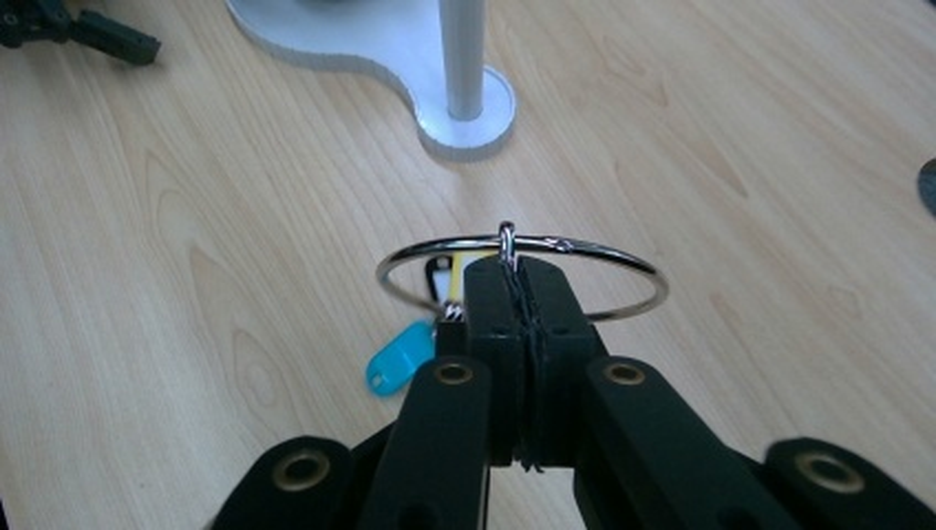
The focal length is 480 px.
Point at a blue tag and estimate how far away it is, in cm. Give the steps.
Position in the image: (394, 365)
Endpoints: (370, 388), (431, 327)
Size in the image = √((431 − 370)² + (388 − 327)²) = 86 px
Real size ≈ 4.2 cm
Distance = focal length × real size / size in the image = 480 × 4.2 / 86 = 23.4 cm
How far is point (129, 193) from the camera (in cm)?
27.8
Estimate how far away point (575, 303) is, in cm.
9.0
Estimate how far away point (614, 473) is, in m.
0.065
